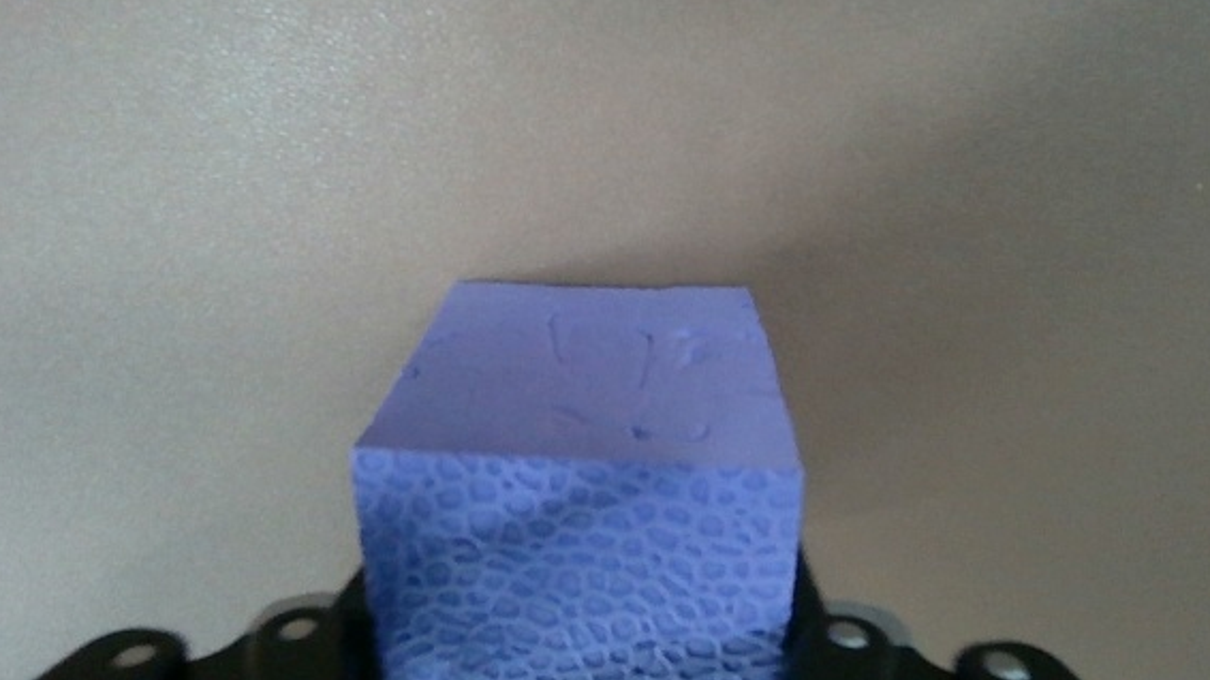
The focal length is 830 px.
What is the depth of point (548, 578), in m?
0.115
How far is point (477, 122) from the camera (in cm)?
15.3
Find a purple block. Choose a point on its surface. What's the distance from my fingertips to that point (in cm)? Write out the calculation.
Where the fingertips would meet: pixel (594, 577), depth ≈ 16.4 cm
Purple block: pixel (580, 469), depth ≈ 11.0 cm
Forward = object depth − fingertip depth = 11.0 − 16.4 = -5.4 cm
Right of the fingertips ≈ 0.2 cm
Down from the fingertips ≈ -3.5 cm
Total distance = √(forward² + right² + down²) = √((-5.4)² + 0.2² + (-3.5)²) = 6.4 cm
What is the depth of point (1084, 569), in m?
0.183
